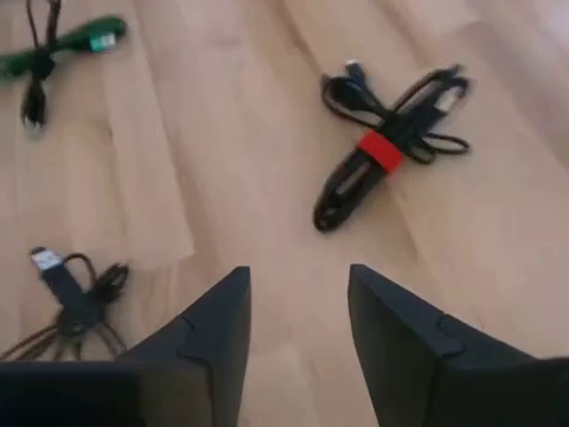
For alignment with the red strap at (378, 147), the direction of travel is right.
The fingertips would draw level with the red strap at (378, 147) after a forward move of 5.6 inches.
